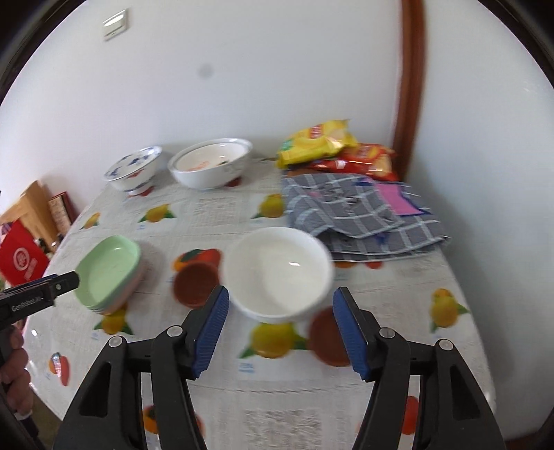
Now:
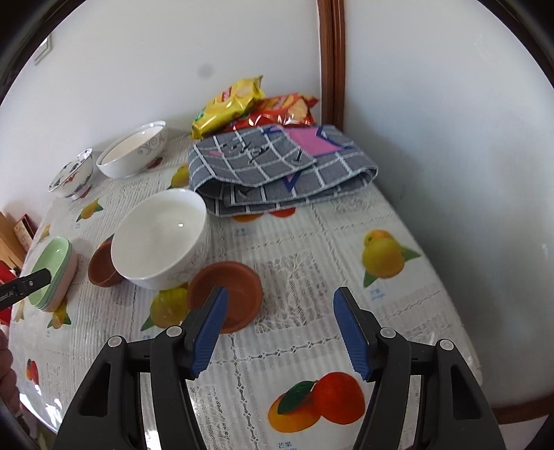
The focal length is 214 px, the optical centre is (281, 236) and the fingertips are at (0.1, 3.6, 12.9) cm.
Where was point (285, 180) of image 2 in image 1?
[377, 235]
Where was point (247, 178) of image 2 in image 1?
[345, 227]
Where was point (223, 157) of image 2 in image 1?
[322, 200]
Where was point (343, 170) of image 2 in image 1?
[424, 235]
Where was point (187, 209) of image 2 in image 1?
[306, 252]
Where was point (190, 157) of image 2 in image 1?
[289, 192]
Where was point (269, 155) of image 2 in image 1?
[362, 207]
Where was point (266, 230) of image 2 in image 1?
[360, 278]
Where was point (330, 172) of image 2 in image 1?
[414, 235]
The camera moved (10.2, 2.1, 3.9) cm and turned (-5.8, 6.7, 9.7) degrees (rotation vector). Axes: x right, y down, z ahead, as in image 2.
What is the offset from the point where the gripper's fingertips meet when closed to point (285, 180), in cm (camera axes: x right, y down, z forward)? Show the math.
Match in image 1: (377, 235)
Lens distortion: too large to triangulate
Estimated depth ≈ 28.3 cm
Right of the camera ≈ 0.5 cm
Down from the camera ≈ -7.6 cm
From the fingertips = (right, down, depth) − fingertips = (0.5, -7.6, 28.3) − (0.1, 3.6, 12.9) = (0.4, -11.2, 15.4) cm
If I closed now, would that point be between the fingertips? no
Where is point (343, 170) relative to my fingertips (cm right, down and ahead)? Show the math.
Match in image 1: (424, 235)
Lens distortion: too large to triangulate
Estimated depth ≈ 26.1 cm
Right of the camera ≈ 8.0 cm
Down from the camera ≈ -8.6 cm
From the fingertips = (right, down, depth) − fingertips = (8.0, -8.6, 26.1) − (0.1, 3.6, 12.9) = (7.9, -12.2, 13.2) cm
If I closed now, would that point be between the fingertips? no
